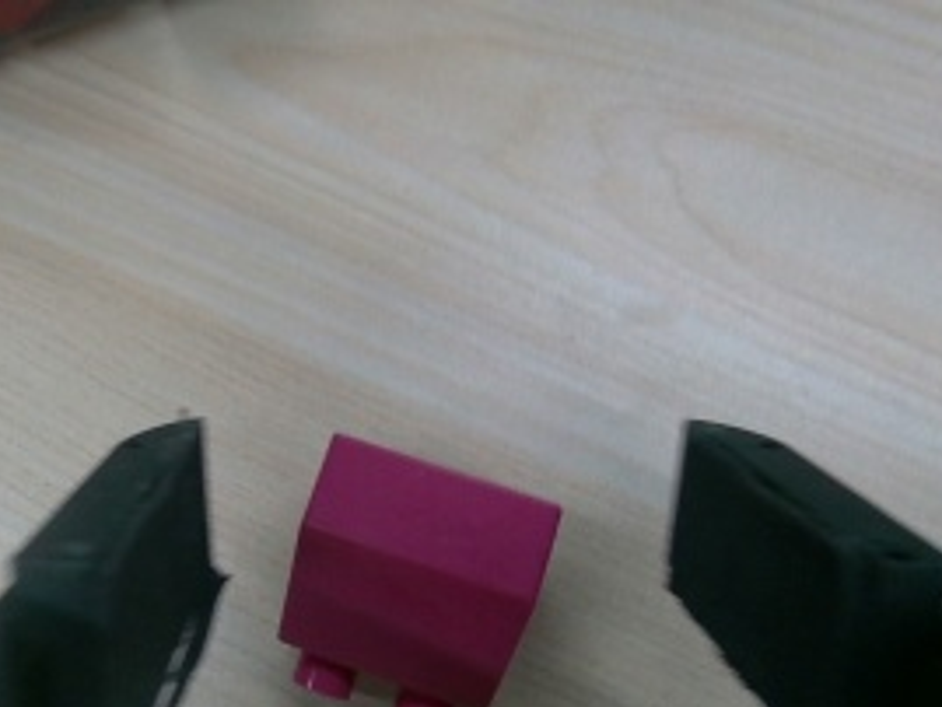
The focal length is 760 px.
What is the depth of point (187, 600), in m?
0.086
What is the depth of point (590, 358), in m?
0.138
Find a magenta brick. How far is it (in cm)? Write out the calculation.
Position in the image: (418, 579)
Edge pixels: (295, 552), (528, 629)
Apparent size = √((528 - 295)² + (629 - 552)²) = 245 px
Physical size ≈ 3.3 cm
Depth = focal length × physical size / apparent size = 760 × 3.3 / 245 = 10.2 cm
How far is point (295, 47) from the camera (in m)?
0.158
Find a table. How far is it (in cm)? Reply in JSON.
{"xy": [719, 211], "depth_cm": 14.5}
